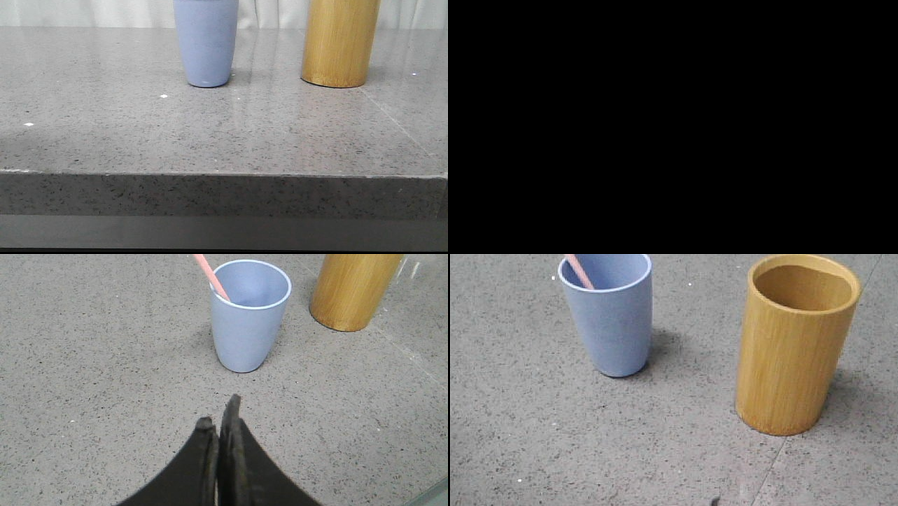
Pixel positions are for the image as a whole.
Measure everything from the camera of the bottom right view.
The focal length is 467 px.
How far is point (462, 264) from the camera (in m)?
0.60
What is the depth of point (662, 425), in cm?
42.3
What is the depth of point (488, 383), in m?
0.46
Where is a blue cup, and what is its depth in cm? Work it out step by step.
Position in the image: (616, 306)
Endpoints: (571, 311), (651, 309)
Span in pixels = √((651 − 571)² + (311 − 309)²) = 80 px
Actual span ≈ 6.9 cm
Distance = focal length × actual span ÷ span in pixels = 467 × 6.9 ÷ 80 = 40.3 cm
